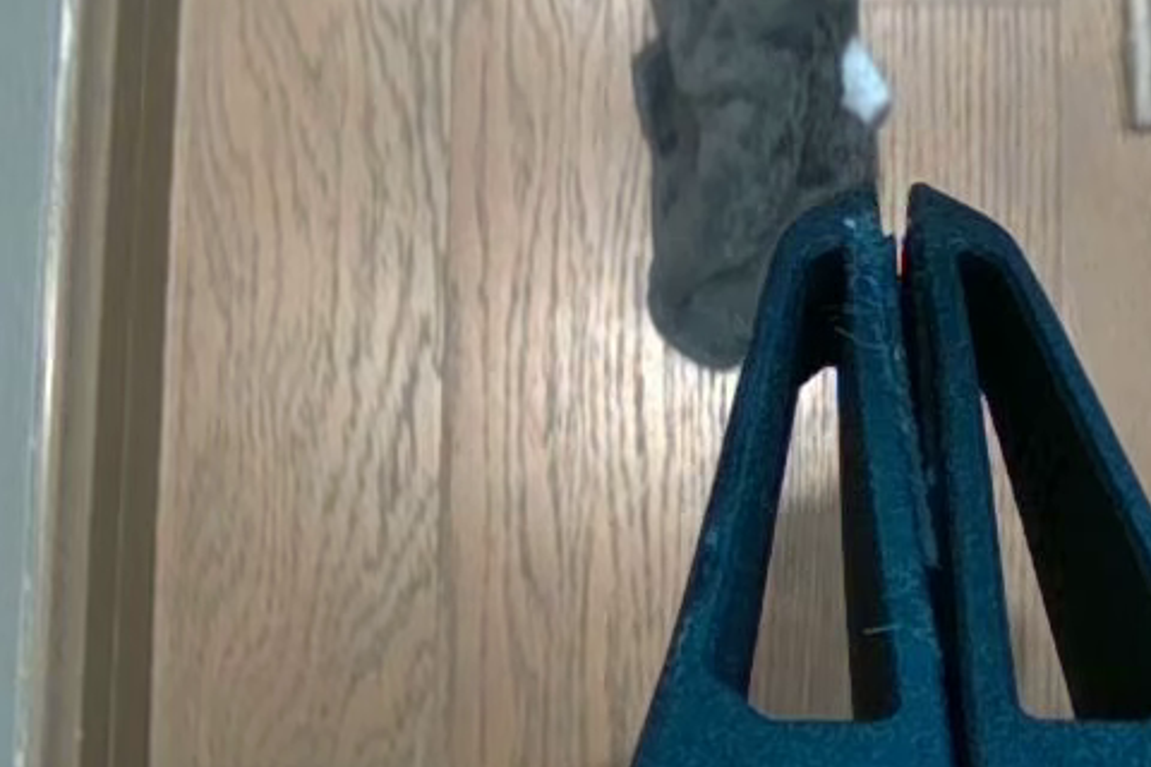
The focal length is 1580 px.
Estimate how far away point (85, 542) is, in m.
0.58
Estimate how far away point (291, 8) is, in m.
0.66
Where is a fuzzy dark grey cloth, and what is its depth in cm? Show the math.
Pixel: (763, 149)
Opposite edges: (650, 146), (872, 131)
Apparent span = √((872 − 650)² + (146 − 131)²) = 223 px
True span ≈ 9.2 cm
Distance from the camera = focal length × true span / apparent span = 1580 × 9.2 / 223 = 65.2 cm
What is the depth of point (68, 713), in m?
0.57
